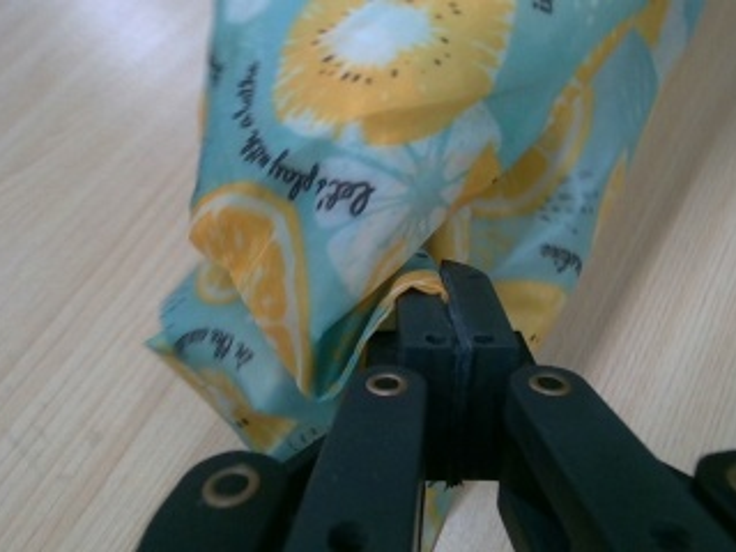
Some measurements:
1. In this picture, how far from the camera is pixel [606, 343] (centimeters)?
Roughly 15.4 cm.
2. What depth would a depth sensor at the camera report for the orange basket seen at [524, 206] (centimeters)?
No orange basket in view.
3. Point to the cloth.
[380, 150]
